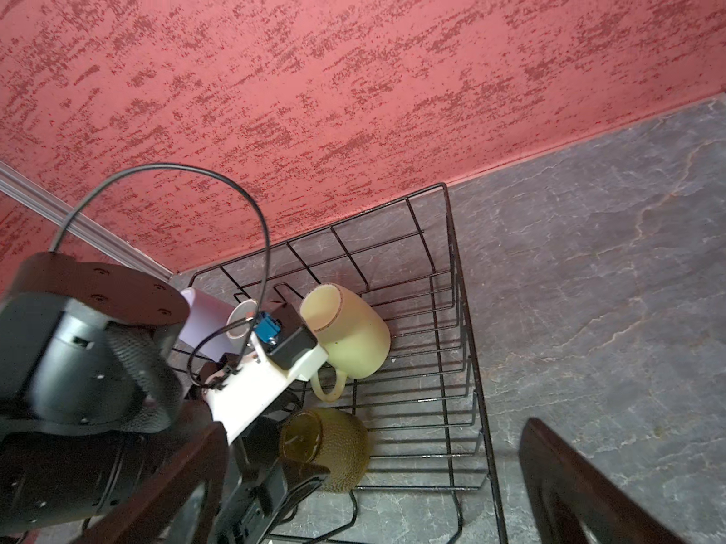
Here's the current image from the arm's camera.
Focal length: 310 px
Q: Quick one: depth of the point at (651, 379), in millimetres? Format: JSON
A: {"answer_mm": 275}
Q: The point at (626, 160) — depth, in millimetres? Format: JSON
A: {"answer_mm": 397}
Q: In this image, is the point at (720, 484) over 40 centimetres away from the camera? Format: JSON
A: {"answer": false}
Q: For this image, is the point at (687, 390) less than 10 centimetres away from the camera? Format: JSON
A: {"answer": false}
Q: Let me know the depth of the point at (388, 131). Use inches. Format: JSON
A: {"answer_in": 19.2}
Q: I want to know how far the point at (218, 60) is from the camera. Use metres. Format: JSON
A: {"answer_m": 0.425}
